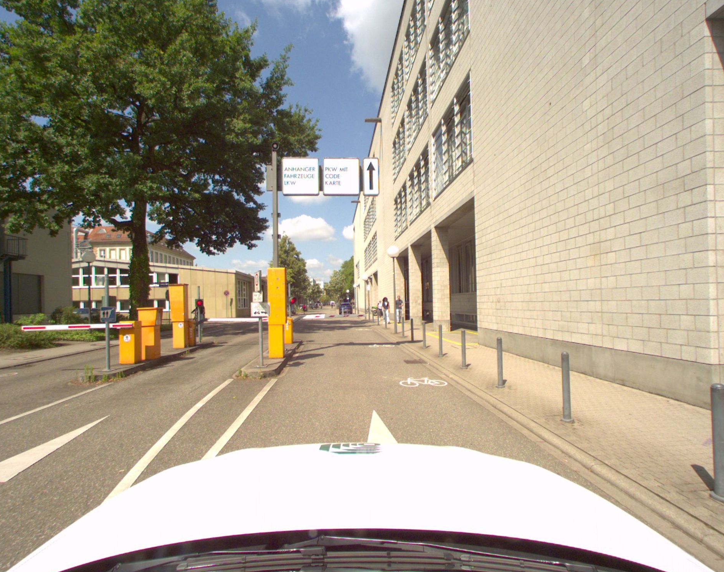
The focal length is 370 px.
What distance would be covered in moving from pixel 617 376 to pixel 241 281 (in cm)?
3973

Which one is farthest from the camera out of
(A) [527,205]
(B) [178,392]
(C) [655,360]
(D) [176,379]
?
(A) [527,205]

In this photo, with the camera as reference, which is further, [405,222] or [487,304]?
[405,222]

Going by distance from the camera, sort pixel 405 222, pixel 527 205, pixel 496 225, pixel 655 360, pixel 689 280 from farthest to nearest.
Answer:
pixel 405 222, pixel 496 225, pixel 527 205, pixel 655 360, pixel 689 280

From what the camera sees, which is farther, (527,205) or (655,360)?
(527,205)

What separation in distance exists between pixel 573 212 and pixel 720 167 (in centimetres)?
252

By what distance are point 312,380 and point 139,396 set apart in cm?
298

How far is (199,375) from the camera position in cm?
766

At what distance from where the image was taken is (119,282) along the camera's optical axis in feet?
120

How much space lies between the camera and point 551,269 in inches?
322

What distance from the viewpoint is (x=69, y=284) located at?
77.9 feet

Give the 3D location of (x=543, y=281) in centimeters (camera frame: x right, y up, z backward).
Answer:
(398, 8, -844)

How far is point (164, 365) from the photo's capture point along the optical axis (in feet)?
30.3

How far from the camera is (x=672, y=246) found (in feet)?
17.5

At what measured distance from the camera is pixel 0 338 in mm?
12118

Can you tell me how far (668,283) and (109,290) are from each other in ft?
140

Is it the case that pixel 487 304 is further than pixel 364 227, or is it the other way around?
pixel 364 227

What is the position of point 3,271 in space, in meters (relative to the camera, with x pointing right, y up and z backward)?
(-18.98, 0.76, -18.89)

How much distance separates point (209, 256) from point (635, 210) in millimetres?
25142

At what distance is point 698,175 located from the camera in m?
4.97

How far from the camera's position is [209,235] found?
976 inches

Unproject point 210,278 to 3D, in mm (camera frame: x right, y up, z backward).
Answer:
(-15331, 690, -36992)

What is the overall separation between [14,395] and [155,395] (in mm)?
2760
